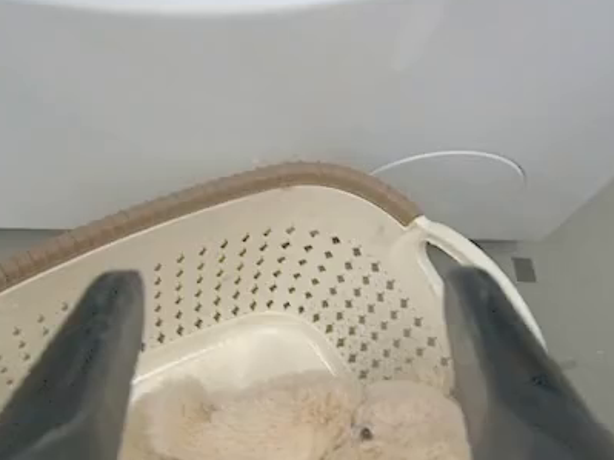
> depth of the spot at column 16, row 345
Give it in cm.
roughly 37.9 cm
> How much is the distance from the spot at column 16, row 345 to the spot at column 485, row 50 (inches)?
roughly 10.7 in
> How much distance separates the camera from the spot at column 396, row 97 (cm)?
roughly 37.4 cm
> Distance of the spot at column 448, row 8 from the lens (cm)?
roughly 32.1 cm
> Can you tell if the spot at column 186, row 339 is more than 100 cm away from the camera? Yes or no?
no
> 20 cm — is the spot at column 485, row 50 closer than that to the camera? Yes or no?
no
